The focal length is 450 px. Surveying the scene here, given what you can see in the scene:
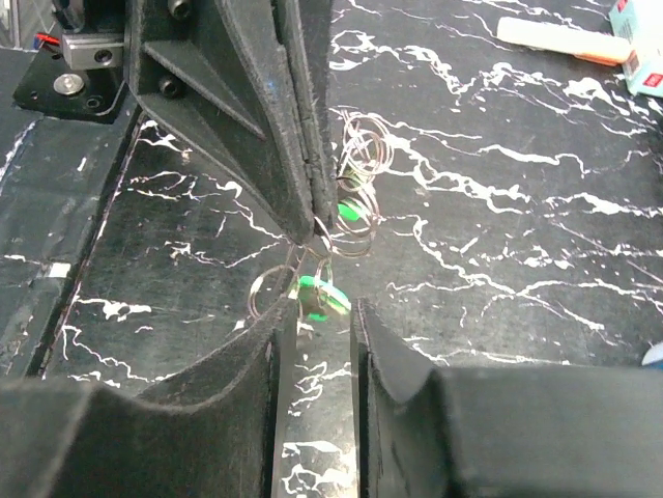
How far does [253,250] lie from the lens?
0.287 meters

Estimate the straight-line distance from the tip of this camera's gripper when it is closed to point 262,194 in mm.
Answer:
42

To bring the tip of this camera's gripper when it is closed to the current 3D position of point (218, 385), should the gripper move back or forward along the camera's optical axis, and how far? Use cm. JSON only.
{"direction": "back", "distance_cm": 7.2}

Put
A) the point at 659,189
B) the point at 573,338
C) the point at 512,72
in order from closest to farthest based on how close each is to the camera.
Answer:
the point at 573,338 < the point at 659,189 < the point at 512,72

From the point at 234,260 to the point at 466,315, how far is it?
14.9 cm

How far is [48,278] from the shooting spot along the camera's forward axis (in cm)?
26.9

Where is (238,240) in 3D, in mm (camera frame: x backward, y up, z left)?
(-289, 6, 59)

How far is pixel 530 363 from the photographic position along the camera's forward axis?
0.268 m

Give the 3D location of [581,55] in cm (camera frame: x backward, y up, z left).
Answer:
(-40.1, 17.6, -22.8)

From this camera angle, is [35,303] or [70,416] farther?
[35,303]

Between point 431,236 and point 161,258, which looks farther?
point 431,236

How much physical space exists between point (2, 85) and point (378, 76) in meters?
0.281

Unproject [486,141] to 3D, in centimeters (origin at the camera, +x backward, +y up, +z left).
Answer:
(-34.8, 8.4, -12.1)

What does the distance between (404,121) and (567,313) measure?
18.2 centimetres

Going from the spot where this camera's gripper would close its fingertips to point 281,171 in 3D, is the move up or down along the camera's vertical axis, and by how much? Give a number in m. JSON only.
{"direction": "up", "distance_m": 0.043}

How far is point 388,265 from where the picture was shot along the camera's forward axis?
0.290 metres

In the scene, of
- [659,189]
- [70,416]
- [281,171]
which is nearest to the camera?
[70,416]

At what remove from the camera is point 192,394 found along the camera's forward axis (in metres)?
0.072

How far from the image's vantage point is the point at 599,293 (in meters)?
0.294

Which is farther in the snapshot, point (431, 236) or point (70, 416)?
point (431, 236)

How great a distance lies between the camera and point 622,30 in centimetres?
41.5

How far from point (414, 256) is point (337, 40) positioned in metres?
0.211

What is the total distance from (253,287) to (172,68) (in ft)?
0.508

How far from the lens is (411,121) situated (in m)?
0.350

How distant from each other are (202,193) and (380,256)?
0.126 m

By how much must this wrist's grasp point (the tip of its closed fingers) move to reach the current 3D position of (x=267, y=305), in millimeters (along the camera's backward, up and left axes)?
(-122, -15, 35)

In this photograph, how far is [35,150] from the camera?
31.0cm
